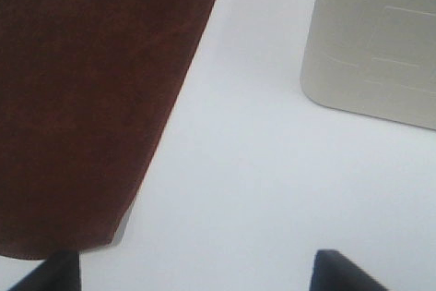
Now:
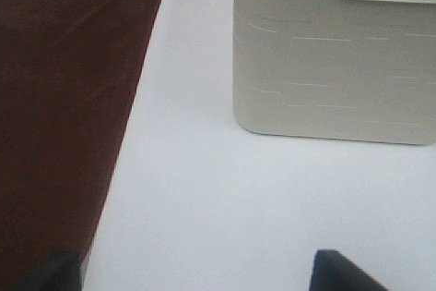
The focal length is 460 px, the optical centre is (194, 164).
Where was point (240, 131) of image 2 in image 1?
[304, 100]
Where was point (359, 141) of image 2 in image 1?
[435, 130]
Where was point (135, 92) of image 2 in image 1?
[198, 43]
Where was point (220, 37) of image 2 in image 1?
out of view
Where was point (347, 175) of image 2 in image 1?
[415, 165]
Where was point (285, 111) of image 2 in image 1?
[359, 86]
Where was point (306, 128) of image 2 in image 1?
[378, 108]
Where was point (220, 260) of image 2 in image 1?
[262, 235]
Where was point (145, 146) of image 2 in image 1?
[201, 102]
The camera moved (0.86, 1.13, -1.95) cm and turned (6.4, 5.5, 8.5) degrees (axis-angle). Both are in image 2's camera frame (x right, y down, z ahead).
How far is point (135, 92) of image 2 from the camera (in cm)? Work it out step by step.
Same point in image 1: (198, 43)
Lens distortion: small
Without the rotation = (198, 43) rotated by (-6.4, -5.5, -8.5) degrees = (140, 100)
Disparity in y = 100 - 92 = 8 px, too small to triangulate
Depth: about 51.0 cm
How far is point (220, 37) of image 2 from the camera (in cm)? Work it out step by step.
Same point in image 1: out of view, so can't triangulate
Depth: about 57.1 cm
